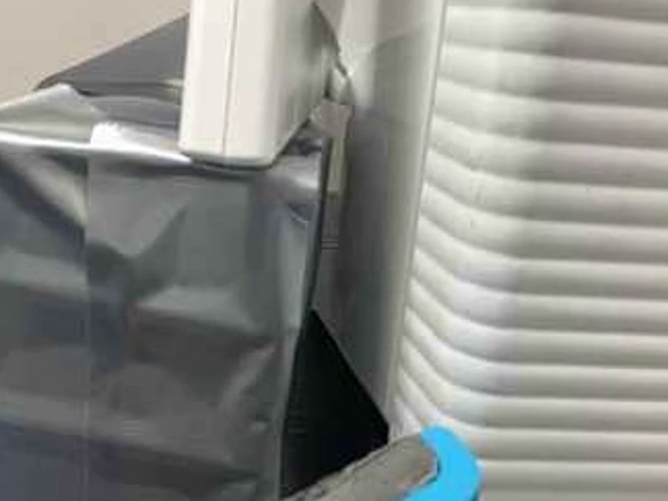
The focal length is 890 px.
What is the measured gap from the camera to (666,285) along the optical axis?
0.607ft

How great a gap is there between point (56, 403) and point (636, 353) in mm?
133

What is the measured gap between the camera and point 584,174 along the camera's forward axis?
0.585 feet

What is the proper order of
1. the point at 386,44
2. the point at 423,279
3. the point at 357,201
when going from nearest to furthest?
1. the point at 423,279
2. the point at 386,44
3. the point at 357,201

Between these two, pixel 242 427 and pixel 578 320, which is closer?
pixel 578 320

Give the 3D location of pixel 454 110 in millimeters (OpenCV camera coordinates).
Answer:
(25, -29, 194)

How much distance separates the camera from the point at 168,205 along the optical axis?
198 mm

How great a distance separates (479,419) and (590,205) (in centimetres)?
5.0

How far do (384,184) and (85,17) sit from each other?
0.646 meters

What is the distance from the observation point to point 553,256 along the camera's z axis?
18.2cm

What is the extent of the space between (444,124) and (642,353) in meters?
0.064

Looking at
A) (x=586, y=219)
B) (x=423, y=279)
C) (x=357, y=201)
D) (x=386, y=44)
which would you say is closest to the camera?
(x=586, y=219)

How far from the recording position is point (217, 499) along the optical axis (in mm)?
219

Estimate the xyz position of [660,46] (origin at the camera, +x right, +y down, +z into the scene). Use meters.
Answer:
(0.060, -0.037, 0.173)

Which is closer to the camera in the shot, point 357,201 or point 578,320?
point 578,320

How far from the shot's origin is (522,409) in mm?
188

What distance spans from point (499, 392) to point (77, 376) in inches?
3.89

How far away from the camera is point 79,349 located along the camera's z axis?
209 mm

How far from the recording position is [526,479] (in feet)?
0.631

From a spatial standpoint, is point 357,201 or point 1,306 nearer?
point 1,306

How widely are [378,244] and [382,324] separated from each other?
0.024 m

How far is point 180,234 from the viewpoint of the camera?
0.655 feet

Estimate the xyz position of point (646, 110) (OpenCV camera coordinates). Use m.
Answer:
(0.059, -0.026, 0.176)
